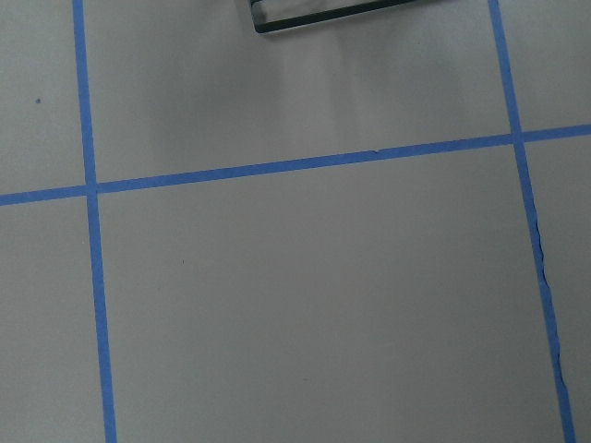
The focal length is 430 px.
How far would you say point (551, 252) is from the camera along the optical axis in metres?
0.40

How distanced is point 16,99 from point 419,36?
39.3 cm

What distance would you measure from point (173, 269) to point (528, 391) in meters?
0.34

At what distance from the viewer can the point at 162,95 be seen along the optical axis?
41.0 centimetres

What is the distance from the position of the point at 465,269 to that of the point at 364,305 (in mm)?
100

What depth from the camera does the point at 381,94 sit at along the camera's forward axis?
0.41 metres

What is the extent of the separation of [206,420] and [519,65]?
17.49 inches

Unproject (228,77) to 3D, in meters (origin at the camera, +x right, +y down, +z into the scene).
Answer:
(-0.064, -0.140, 0.411)

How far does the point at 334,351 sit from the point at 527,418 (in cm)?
18.4

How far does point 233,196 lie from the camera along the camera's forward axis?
40.2 centimetres

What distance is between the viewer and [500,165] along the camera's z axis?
0.40 m

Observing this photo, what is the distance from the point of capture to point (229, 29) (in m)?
0.41

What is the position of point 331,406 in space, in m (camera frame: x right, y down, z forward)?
(0.033, 0.165, 0.386)

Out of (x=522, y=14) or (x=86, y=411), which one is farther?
(x=522, y=14)

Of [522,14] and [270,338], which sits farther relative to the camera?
[522,14]

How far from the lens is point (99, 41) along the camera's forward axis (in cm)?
41.4

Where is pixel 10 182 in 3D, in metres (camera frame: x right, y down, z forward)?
(-0.269, -0.039, 0.403)

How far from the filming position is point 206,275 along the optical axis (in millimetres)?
395

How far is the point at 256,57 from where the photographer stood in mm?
413

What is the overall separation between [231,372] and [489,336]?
238 millimetres

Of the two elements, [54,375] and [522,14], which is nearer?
[54,375]
